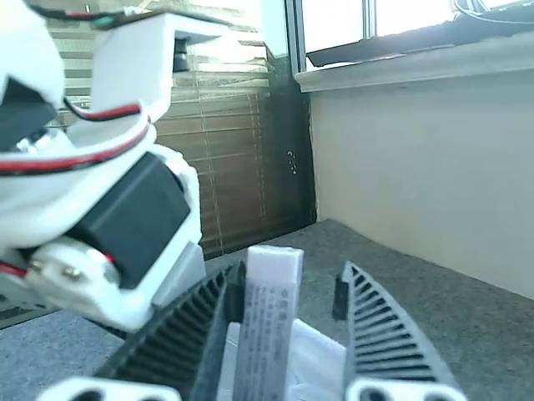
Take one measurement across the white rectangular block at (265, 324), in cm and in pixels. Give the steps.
Physical span: about 1.5 cm
Opposite edges: (242, 322), (291, 327)
Span in pixels = sqrt((291 - 242)^2 + (327 - 322)^2) = 49 px
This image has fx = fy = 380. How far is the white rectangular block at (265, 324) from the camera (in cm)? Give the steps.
Depth = focal length * physical span / span in pixels = 380 * 1.5 / 49 = 11.6 cm
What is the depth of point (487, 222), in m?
0.434
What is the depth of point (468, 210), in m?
0.452
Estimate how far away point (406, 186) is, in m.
0.521
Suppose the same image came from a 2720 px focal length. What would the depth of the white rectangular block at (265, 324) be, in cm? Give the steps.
Depth = focal length * physical span / span in pixels = 2720 * 1.5 / 49 = 83.3 cm
